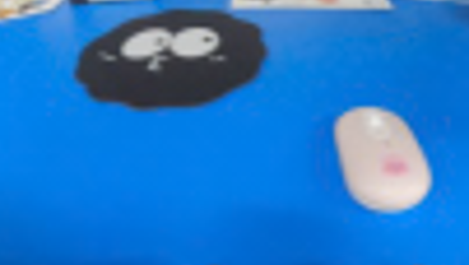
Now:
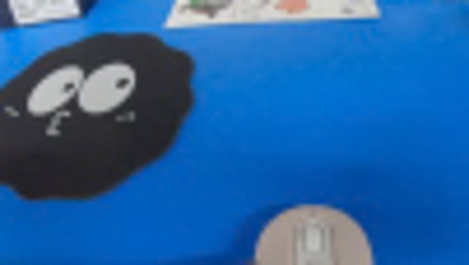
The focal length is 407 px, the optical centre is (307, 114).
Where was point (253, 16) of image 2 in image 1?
[298, 3]
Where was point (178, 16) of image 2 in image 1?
[239, 1]
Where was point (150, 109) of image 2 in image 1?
[235, 54]
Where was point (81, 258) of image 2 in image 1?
[197, 140]
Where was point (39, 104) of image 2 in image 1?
[135, 51]
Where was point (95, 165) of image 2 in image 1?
[197, 87]
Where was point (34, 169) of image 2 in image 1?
[142, 91]
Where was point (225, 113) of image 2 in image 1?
[291, 60]
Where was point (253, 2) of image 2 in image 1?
out of view
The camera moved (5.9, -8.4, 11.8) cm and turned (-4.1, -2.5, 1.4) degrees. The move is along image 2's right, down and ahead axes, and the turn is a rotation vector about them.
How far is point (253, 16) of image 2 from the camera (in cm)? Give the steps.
Same point in image 1: (298, 3)
Lens distortion: small
With the camera's turn undone = (298, 3) rotated by (4.1, 2.5, -1.4) degrees = (313, -29)
Shift in x = 313 − 253 = 60 px
Pixels from centre = 313 − 307 = 6 px
Depth = (focal length × move right − pixels from centre × move ahead) / shift = (407 × 5.9 − 6 × 11.8) / 60 = (2401.3 − 70.8) / 60 = 2330.5 / 60 = 38.8 cm
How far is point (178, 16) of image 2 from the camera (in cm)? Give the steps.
Same point in image 1: (239, 1)
Lens distortion: too large to triangulate
Depth by eye ≈ 39.2 cm
